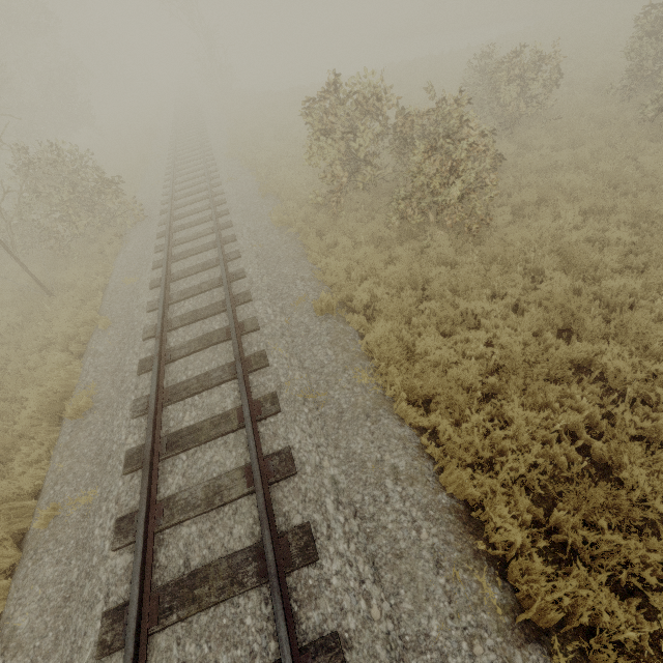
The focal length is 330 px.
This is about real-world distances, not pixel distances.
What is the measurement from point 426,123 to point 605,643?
1061 centimetres

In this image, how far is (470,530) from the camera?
158 inches

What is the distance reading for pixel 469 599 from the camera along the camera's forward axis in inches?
133

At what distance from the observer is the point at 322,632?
3293mm

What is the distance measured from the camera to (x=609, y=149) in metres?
9.63

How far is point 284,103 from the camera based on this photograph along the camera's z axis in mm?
23234

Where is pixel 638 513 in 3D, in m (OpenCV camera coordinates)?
(3.54, 2.09, 3.82)

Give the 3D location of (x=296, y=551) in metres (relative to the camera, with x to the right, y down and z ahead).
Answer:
(-0.40, 2.51, 3.78)

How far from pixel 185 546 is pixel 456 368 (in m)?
4.57

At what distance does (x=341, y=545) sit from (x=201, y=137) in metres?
22.9

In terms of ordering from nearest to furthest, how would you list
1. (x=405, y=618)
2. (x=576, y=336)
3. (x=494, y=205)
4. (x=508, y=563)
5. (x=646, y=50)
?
(x=405, y=618)
(x=508, y=563)
(x=576, y=336)
(x=494, y=205)
(x=646, y=50)

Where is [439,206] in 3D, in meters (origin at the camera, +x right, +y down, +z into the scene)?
(2.76, -3.18, 8.45)

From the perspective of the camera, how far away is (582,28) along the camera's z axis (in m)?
21.3

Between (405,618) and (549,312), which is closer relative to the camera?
(405,618)

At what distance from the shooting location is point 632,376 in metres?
4.78

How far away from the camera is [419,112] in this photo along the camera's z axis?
8750 millimetres

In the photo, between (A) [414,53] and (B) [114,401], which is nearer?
(B) [114,401]

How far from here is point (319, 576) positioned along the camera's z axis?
3.62m

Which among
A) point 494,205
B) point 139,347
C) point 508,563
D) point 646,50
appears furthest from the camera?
point 646,50

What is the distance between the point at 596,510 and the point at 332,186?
11.3 m

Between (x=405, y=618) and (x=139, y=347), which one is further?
(x=139, y=347)

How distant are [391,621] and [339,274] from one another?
6215 millimetres
